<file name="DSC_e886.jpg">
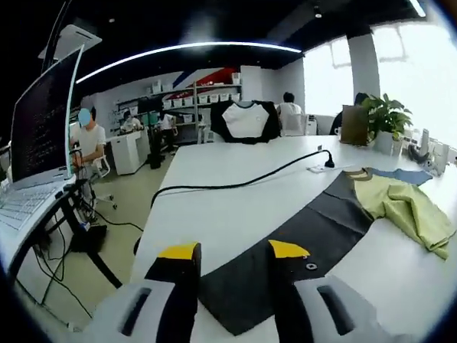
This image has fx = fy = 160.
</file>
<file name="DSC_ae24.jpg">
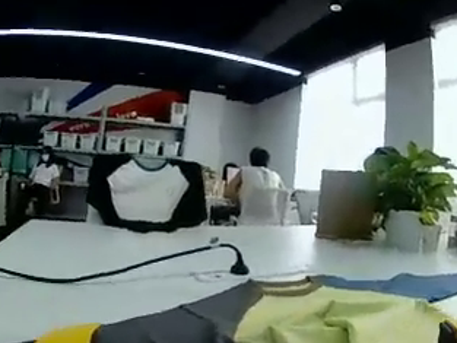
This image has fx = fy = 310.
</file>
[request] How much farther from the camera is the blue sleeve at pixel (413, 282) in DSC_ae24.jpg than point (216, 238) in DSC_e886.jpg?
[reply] 0.26 metres
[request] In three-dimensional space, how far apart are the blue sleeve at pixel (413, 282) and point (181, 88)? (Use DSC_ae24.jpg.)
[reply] about 5.47 metres
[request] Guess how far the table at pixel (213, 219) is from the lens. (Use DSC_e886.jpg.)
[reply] about 0.28 metres
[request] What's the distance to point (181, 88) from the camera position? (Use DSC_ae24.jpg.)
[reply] about 5.52 metres
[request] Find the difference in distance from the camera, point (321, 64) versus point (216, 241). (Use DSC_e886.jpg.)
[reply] about 2.44 metres
